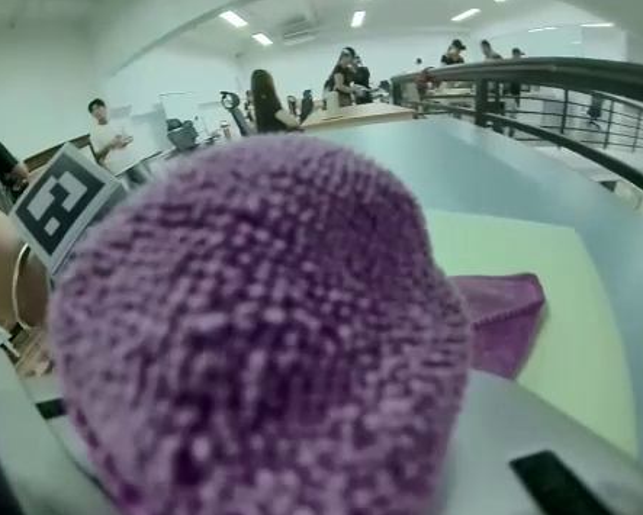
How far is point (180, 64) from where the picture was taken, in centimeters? 296.2 centimeters
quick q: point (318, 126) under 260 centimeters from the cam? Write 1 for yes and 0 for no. 1
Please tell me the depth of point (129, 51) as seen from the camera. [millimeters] 1442 millimeters
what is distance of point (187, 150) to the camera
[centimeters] 304.8 centimeters
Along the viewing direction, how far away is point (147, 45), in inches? 56.1 inches
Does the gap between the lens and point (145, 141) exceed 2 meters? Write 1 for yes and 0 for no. 1
